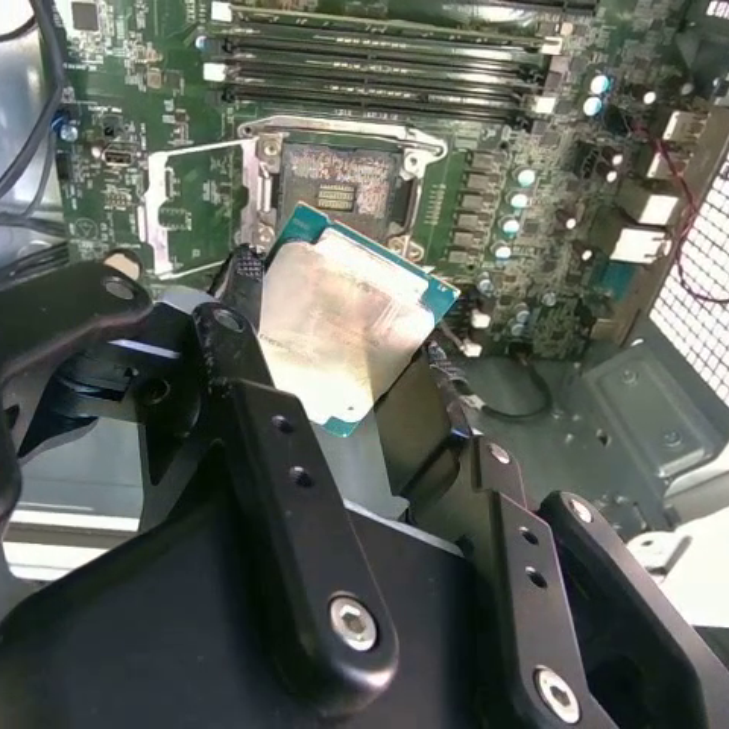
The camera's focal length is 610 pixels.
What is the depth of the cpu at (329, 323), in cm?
14.9
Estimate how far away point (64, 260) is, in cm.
34.7
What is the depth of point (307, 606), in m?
0.06
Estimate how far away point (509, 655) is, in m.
0.07
